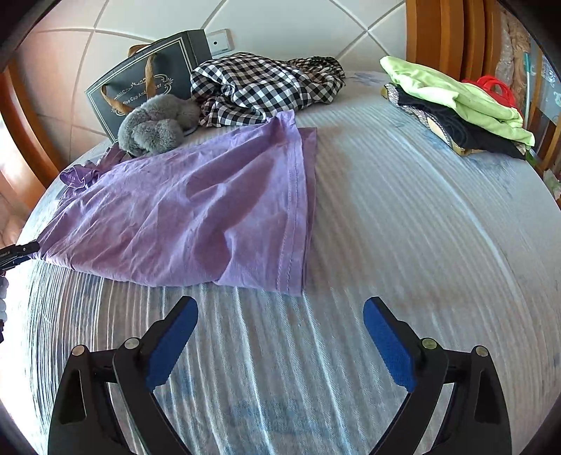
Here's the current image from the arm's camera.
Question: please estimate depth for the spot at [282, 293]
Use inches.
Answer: ~5.3 in

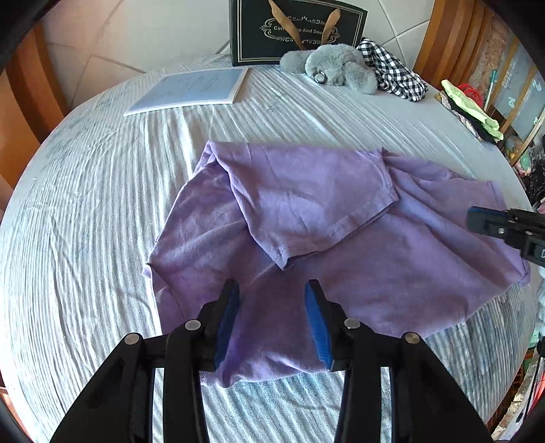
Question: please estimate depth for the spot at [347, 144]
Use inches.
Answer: ~8.7 in

